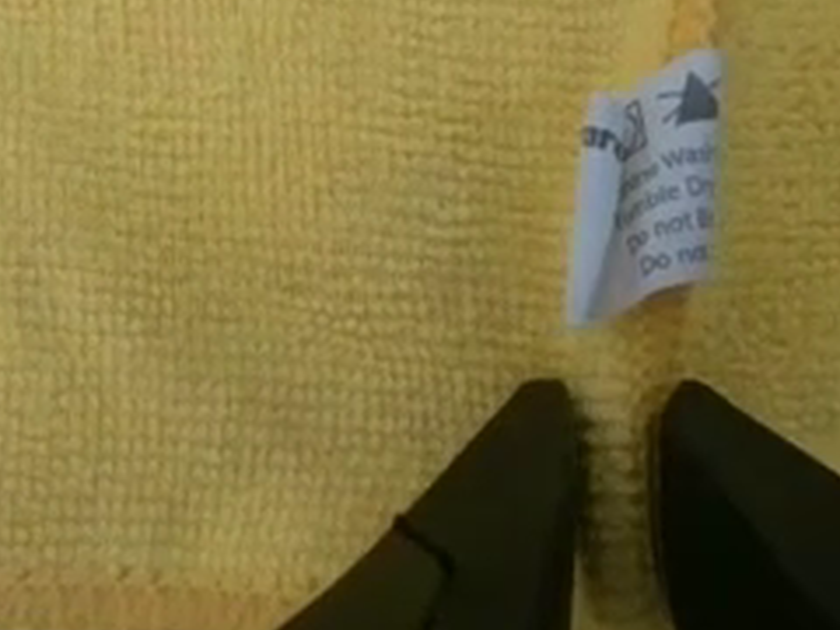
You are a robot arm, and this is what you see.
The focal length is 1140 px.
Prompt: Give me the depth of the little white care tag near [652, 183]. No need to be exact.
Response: 11 cm

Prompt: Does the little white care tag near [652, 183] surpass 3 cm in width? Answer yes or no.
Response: no

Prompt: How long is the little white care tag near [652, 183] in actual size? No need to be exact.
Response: 2 cm

